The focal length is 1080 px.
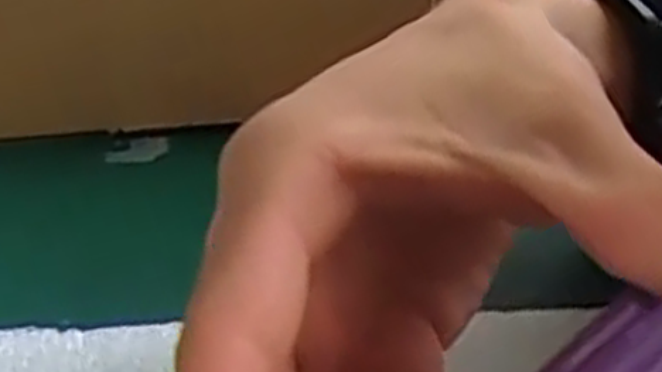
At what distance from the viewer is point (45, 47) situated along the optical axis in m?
0.39

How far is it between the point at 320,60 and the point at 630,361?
0.27 metres

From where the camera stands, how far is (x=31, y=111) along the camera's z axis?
0.40 metres

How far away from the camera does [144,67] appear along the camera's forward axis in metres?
0.40

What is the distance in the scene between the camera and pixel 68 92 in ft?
1.30

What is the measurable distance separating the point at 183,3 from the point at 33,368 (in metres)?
0.15

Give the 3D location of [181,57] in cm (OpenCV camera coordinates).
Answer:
(-5.5, -4.8, 39.7)

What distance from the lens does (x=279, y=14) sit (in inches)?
15.53

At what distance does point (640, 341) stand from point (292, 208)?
0.187ft

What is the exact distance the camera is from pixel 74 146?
40.7cm

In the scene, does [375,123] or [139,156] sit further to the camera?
[139,156]

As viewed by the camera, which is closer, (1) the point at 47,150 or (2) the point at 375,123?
(2) the point at 375,123

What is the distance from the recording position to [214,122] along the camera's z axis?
0.42 m

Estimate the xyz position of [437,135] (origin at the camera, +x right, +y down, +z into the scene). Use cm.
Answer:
(1.8, -0.9, 19.0)

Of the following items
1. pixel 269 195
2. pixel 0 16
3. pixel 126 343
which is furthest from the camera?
pixel 0 16

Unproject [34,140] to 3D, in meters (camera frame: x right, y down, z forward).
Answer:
(-0.113, -0.017, 0.406)

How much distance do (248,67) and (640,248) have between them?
0.26 m

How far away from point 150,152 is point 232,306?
248 millimetres

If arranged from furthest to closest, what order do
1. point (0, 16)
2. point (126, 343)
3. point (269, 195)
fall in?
point (0, 16)
point (126, 343)
point (269, 195)

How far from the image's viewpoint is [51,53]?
38.9cm

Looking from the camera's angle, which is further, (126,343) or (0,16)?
(0,16)

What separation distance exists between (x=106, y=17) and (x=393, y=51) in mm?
204

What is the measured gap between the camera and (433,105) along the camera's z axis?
0.638ft
